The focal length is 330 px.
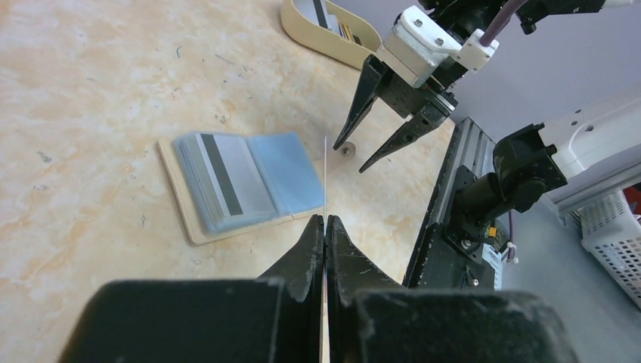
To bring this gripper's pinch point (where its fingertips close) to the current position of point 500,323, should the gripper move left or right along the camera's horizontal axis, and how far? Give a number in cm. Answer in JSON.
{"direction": "right", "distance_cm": 1.7}

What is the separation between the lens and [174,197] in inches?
10.87

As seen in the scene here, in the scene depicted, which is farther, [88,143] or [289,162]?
[289,162]

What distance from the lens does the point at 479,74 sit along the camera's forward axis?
2.280ft

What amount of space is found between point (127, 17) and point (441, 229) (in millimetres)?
461

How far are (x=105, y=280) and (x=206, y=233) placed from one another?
0.076 meters

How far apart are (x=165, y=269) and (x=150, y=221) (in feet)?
0.132

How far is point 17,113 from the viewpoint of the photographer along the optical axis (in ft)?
0.796

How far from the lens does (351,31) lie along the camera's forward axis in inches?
23.87

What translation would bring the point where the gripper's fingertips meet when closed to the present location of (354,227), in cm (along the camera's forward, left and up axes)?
(22.3, -3.2, -3.3)

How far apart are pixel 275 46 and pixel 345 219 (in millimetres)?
283

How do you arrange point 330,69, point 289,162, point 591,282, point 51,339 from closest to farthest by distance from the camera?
point 51,339
point 289,162
point 330,69
point 591,282

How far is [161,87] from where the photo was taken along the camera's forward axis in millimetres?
328

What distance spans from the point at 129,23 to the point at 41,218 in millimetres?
238

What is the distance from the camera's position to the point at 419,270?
1.283 feet

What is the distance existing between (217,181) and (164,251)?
7.0cm

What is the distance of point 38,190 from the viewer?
0.224 meters

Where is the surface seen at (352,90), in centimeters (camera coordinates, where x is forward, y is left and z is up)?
(53.3, -4.4, 14.9)

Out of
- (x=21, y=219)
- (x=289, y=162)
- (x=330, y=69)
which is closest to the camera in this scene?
(x=21, y=219)

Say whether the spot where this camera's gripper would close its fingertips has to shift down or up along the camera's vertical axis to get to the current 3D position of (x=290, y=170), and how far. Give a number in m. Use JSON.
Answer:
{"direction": "up", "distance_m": 0.031}

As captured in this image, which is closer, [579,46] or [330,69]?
[330,69]

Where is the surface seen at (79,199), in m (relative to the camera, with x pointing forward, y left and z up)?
(0.235, 0.179, -0.013)

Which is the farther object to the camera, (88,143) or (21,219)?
(88,143)

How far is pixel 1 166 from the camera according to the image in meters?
0.220

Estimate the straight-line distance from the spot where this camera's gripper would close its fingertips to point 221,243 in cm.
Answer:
15.8

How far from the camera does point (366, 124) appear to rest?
1.649 feet

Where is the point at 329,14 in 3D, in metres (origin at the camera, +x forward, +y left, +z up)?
(0.553, -0.007, 0.284)
